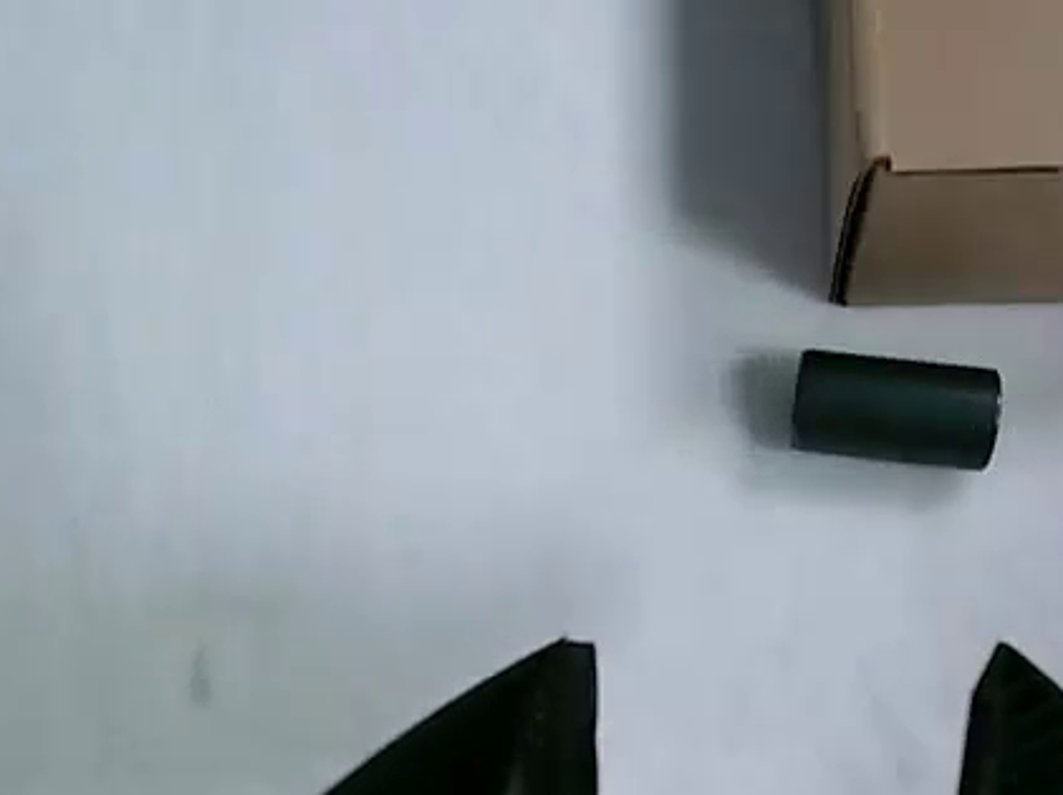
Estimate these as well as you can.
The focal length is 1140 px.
(1) Determine the physical width of the loose sleeve.
Solution: Around 18 millimeters across.
(2) Let me know the length of the loose sleeve.
Solution: It comes to about 35 millimeters.
(3) What's the camera depth reading for the loose sleeve?
Solution: Maybe 198 millimeters.
